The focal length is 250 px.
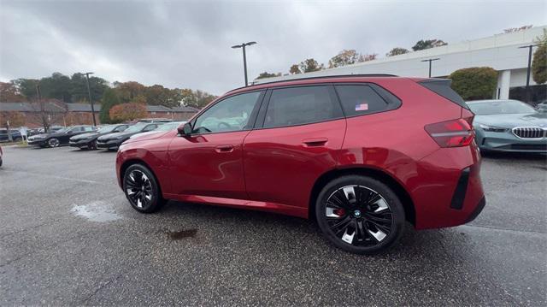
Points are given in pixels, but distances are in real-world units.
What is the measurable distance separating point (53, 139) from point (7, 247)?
18.8 metres

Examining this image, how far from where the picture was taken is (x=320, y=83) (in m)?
2.60

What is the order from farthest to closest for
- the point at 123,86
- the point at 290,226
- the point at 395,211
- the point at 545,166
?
1. the point at 123,86
2. the point at 545,166
3. the point at 290,226
4. the point at 395,211

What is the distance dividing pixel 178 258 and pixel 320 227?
57.2 inches

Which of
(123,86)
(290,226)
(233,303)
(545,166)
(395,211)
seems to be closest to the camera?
(233,303)

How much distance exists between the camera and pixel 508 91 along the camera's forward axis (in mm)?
31172

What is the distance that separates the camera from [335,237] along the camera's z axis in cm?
246

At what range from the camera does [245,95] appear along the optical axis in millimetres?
2951

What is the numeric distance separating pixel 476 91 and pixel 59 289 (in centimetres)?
3485

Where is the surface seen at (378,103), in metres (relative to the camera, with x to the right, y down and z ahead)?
(0.96, -0.46, 2.32)

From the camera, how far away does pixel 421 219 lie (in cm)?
219

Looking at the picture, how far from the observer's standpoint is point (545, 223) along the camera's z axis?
2.91 m

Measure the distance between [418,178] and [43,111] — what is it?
37.5m

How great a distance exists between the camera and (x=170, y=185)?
131 inches

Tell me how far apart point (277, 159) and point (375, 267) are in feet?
4.27

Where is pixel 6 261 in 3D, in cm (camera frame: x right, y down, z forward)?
(-269, 109, 256)

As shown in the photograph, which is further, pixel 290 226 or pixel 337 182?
pixel 290 226

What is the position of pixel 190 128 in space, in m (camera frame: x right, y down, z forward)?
(-1.02, -0.30, 3.10)

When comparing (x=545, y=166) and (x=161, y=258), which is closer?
(x=161, y=258)

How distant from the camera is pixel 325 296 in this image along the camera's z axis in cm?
191

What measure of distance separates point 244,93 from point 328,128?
114 centimetres

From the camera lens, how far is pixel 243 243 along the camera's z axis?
8.85 feet
